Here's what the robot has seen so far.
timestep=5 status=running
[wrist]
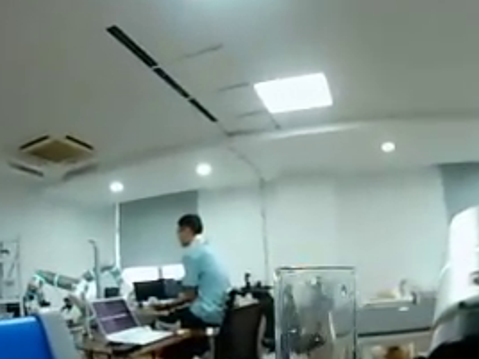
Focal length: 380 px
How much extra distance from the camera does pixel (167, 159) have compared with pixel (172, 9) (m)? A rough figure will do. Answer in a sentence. Measured from the camera, pixel (167, 159) sits behind pixel (172, 9) by 2.4 meters.
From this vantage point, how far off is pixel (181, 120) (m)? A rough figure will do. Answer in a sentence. Pixel (181, 120) has a depth from the camera of 3.8 meters.
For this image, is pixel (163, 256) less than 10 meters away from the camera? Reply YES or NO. YES
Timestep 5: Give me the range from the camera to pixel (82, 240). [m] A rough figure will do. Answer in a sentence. Pixel (82, 240) is at a depth of 5.7 meters.
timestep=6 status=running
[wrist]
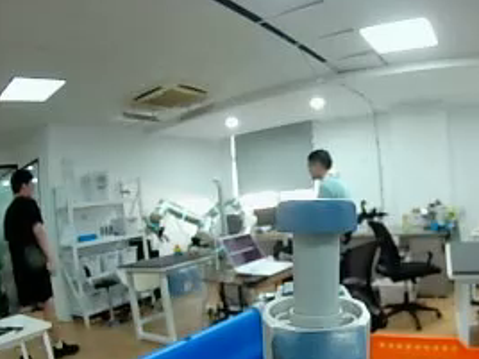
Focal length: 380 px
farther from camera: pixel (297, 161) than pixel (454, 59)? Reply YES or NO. YES
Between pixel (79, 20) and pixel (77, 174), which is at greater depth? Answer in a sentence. Of the two, pixel (79, 20) and pixel (77, 174), the farther is pixel (77, 174).
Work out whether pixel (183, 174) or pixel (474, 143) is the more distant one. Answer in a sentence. In terms of distance to the camera, between pixel (183, 174) and pixel (474, 143) the larger belongs to pixel (183, 174).
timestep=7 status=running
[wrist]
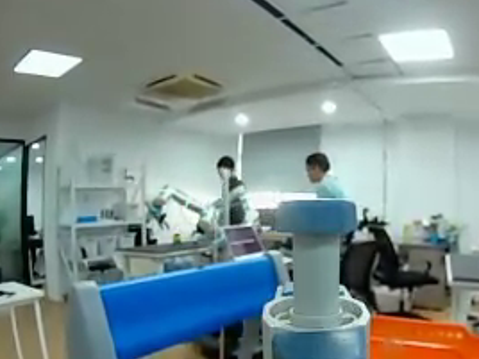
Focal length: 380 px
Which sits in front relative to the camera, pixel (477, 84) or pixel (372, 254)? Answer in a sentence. Between pixel (372, 254) and pixel (477, 84), the nearer to the camera turns out to be pixel (372, 254).
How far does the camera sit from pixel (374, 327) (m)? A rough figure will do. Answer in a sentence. From where the picture was taken, pixel (374, 327) is about 0.8 meters away.
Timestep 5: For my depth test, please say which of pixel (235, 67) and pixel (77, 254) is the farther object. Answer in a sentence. Comparing how far pixel (235, 67) and pixel (77, 254) are from the camera, the farther is pixel (77, 254).
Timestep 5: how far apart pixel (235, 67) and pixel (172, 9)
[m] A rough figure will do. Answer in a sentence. Pixel (235, 67) and pixel (172, 9) are 0.8 meters apart.
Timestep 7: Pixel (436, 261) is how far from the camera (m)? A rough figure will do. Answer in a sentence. The estimated depth of pixel (436, 261) from the camera is 3.5 meters.
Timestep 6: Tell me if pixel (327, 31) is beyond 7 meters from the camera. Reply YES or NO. NO
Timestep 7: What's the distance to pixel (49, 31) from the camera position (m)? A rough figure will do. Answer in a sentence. Pixel (49, 31) sits 2.8 meters from the camera.
